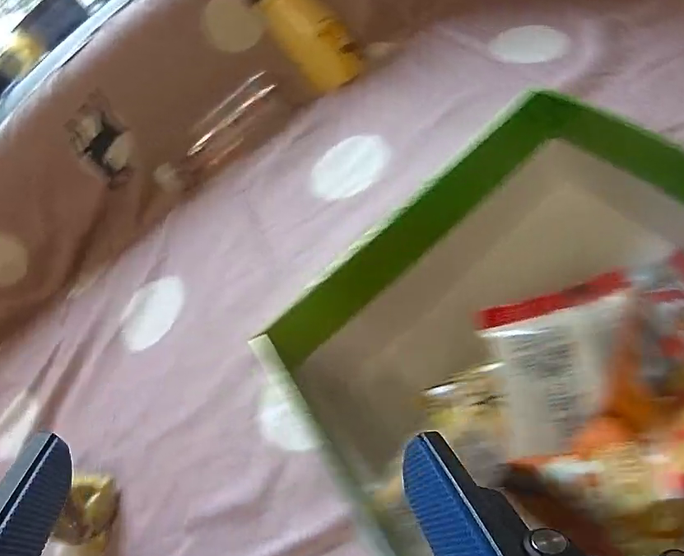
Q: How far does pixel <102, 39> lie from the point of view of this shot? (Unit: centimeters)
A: 50.8 centimeters.
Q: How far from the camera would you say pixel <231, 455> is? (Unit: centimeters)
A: 30.2 centimeters.
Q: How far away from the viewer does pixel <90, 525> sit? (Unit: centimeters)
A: 28.7 centimeters.
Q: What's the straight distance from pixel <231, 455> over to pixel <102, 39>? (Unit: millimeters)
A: 495 millimeters.
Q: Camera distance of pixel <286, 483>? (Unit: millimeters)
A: 273 millimeters.
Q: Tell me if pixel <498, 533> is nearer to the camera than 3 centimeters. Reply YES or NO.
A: NO.
